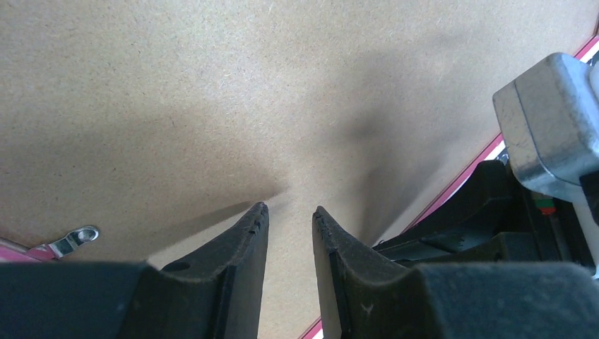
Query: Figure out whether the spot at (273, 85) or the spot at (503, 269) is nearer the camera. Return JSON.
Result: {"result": "spot at (503, 269)"}
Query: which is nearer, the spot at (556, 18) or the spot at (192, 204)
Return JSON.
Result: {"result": "spot at (192, 204)"}
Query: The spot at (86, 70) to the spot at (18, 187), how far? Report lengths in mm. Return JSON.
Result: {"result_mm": 45}
